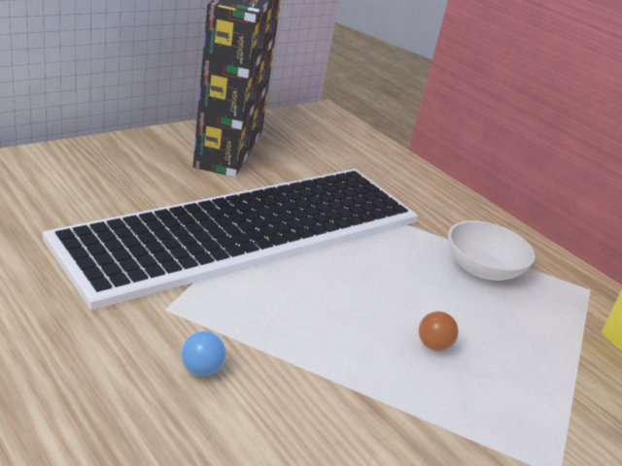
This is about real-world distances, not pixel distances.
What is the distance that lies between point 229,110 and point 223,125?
0.94 inches

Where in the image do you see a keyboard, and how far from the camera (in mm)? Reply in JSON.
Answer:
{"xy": [220, 235], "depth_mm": 824}

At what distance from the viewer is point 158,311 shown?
724 mm

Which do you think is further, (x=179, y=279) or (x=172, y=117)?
(x=172, y=117)

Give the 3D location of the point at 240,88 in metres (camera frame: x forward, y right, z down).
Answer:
(0.912, -0.087, -0.178)

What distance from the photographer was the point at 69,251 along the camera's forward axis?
29.66 inches

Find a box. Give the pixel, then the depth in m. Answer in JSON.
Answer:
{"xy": [233, 82], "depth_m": 0.909}

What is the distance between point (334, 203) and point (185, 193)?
18.7cm

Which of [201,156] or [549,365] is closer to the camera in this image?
[549,365]

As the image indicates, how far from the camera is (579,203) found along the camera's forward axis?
1.217m

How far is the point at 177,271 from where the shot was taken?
76.0cm

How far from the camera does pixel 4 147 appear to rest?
0.981 meters

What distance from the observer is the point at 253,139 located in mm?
1045

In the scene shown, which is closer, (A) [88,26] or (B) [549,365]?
(B) [549,365]

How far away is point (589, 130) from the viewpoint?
117.5 cm

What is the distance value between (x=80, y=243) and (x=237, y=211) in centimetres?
19.0

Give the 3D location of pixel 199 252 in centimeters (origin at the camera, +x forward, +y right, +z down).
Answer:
(79.2, -11.9, 2.1)

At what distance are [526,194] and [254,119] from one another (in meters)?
0.542

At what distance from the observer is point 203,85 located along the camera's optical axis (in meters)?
0.918
